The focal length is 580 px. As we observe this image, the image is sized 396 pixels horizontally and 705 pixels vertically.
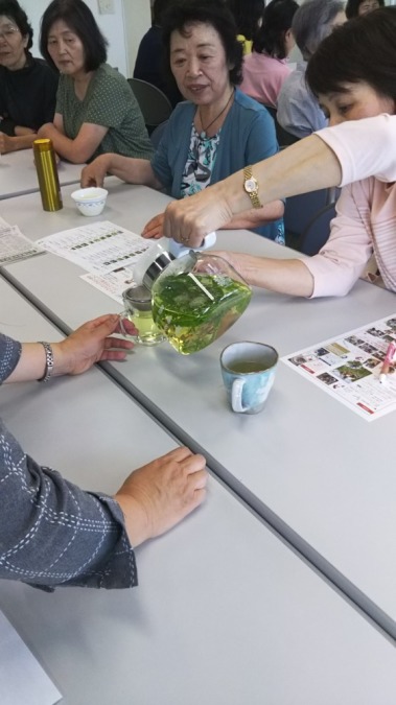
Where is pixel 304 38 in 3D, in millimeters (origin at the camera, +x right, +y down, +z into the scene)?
(492, -1453, 2689)

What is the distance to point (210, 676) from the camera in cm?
55

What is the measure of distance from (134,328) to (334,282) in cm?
41

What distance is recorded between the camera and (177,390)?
937mm

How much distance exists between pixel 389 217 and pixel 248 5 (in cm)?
278

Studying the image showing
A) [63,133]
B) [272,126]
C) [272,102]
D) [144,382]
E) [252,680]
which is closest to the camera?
[252,680]

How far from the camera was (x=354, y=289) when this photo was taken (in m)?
1.21

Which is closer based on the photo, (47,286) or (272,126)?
(47,286)

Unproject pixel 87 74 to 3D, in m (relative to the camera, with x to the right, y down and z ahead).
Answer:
(-0.41, -1.02, 2.13)

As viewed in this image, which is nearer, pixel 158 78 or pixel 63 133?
pixel 63 133

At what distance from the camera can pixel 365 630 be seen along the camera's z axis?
22.7 inches

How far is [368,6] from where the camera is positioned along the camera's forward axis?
322cm

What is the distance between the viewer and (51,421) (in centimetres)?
88

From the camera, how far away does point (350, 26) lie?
105 centimetres

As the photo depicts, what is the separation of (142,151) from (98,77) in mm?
297

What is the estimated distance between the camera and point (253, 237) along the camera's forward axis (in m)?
1.49

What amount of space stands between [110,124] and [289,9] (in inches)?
71.0

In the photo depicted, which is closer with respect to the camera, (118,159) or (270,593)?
(270,593)

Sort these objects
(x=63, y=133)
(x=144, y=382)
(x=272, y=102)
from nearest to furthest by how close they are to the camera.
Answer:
(x=144, y=382) < (x=63, y=133) < (x=272, y=102)

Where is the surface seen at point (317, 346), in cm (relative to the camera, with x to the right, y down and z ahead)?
(21, -1, 102)

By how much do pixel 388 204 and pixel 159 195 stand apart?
0.86 metres

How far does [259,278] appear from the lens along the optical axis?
116cm

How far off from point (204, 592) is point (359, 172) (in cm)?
70
